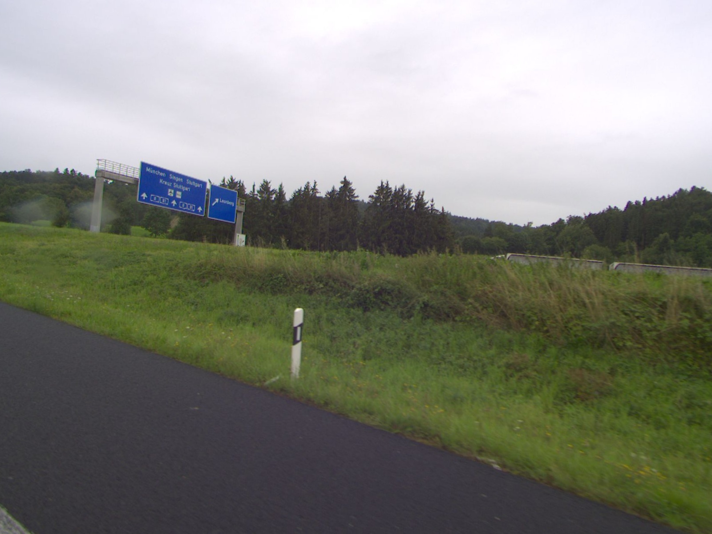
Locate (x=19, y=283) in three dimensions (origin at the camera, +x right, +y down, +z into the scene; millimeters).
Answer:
(-10116, 475, 13232)

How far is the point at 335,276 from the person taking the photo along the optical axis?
1117 cm

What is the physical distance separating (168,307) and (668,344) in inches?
428

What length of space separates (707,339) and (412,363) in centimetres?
483

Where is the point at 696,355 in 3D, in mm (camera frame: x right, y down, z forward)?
(5536, 1392, 7084)

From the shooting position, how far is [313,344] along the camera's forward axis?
354 inches

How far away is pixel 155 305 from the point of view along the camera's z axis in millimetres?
11517

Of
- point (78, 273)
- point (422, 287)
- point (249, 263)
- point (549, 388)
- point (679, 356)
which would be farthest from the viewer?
point (78, 273)

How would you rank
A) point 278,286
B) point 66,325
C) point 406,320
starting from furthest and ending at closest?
point 278,286 → point 406,320 → point 66,325

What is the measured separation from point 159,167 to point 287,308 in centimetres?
4275

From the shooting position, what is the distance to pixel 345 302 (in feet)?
34.1

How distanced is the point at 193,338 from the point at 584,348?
677 centimetres

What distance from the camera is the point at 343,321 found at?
9.76 meters

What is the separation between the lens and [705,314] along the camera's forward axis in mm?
7582

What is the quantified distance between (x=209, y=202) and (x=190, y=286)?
43042 mm

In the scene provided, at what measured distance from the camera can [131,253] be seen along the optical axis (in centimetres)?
1759

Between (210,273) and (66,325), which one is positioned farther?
(210,273)

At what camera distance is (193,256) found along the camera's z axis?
16.1 metres

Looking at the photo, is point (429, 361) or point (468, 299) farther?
point (468, 299)

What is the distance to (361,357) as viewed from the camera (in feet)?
27.7

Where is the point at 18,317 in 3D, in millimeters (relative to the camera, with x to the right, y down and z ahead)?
(-6100, 881, 7928)

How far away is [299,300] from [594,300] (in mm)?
6557

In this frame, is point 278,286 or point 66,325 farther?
point 278,286
